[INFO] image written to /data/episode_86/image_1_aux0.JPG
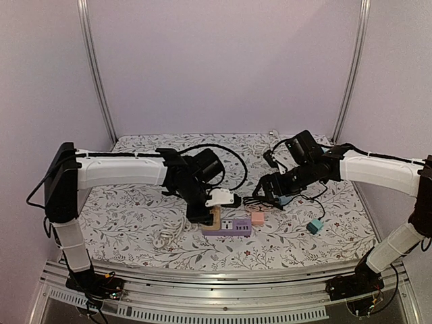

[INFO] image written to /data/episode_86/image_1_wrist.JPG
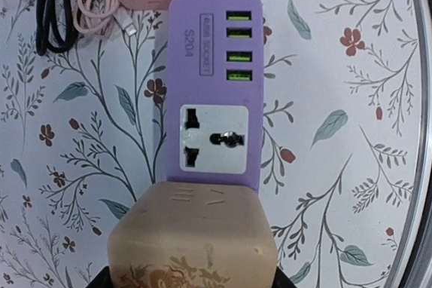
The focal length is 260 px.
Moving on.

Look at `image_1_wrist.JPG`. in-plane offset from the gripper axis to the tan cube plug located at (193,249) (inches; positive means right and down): [0.0, -1.1]
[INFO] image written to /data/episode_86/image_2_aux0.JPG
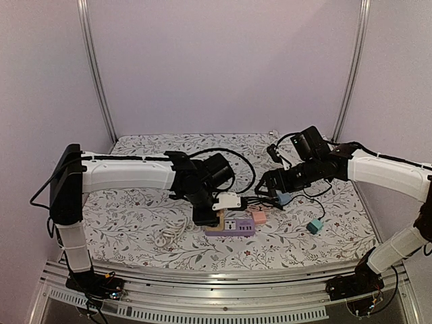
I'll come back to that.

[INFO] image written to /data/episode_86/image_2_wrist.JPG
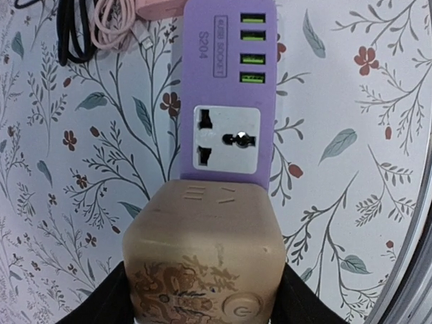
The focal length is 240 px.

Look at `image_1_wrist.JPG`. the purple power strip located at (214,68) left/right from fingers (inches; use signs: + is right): 0.5
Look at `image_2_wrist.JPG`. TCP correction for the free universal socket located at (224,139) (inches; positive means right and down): [0.5, -1.5]
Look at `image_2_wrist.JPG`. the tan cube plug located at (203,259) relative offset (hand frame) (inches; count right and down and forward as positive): [0.0, -1.0, -0.5]
